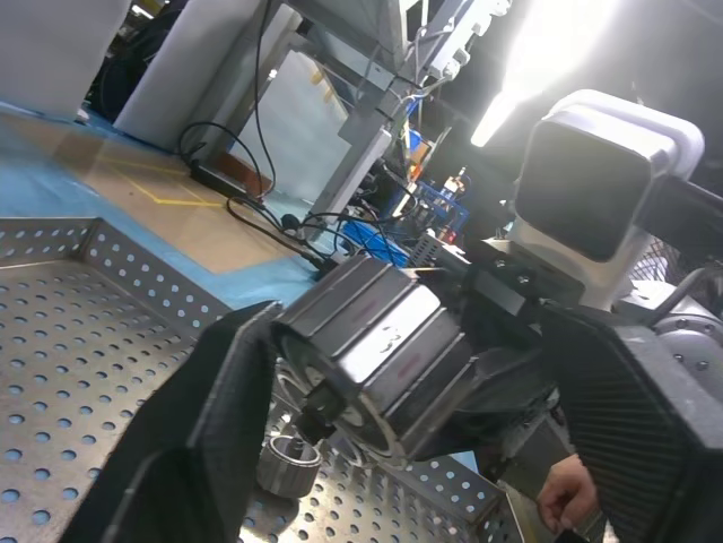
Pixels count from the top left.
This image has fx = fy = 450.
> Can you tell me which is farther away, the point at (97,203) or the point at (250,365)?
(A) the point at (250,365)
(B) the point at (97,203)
(B)
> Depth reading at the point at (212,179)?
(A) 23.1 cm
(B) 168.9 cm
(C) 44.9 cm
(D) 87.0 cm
(D)
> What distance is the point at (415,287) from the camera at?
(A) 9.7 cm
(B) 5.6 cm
(A)
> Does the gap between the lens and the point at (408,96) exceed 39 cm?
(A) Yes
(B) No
(A)
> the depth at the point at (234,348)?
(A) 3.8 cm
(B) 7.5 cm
(B)
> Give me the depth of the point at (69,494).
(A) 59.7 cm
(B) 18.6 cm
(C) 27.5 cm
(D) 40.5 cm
(B)
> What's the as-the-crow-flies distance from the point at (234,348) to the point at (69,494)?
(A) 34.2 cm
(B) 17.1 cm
(B)
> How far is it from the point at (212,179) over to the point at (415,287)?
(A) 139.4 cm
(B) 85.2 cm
(B)
